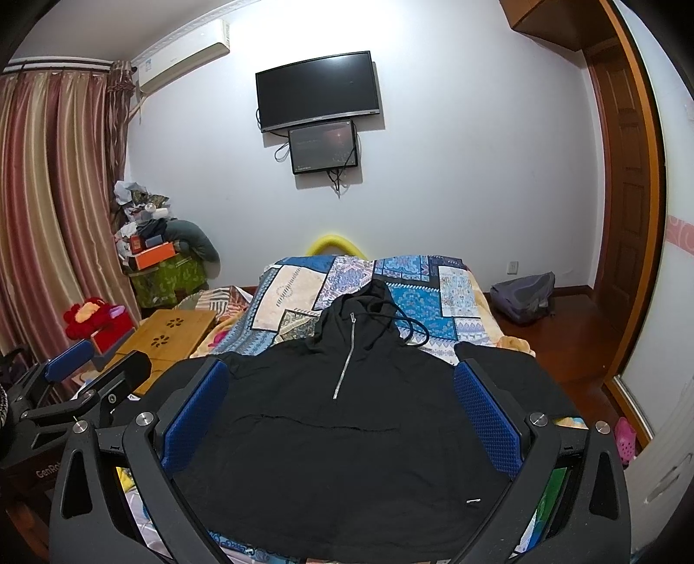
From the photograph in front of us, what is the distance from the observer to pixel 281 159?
1.486 m

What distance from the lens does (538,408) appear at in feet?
1.038

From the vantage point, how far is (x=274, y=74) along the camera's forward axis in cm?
120.1

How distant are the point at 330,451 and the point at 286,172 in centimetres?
155.6

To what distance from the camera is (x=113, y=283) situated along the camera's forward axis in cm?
134.2

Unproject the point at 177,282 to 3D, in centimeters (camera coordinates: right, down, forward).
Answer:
(-106.4, -3.9, 152.2)

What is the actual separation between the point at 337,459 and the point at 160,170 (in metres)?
2.189

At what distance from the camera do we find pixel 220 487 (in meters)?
0.263

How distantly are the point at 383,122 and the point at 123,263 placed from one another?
189.0 centimetres

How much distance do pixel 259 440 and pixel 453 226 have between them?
1549 millimetres

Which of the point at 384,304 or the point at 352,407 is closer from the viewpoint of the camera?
the point at 352,407

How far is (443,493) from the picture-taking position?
23.1 cm

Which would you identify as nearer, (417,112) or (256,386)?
(256,386)

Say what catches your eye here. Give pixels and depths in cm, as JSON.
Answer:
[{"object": "grey backpack", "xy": [525, 295], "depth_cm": 130.1}]

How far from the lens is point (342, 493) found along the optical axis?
0.838 ft

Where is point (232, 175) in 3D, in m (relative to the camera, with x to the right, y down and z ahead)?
(-0.711, -0.747, 1.557)

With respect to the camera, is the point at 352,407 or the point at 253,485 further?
the point at 352,407

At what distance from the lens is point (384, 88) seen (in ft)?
4.017
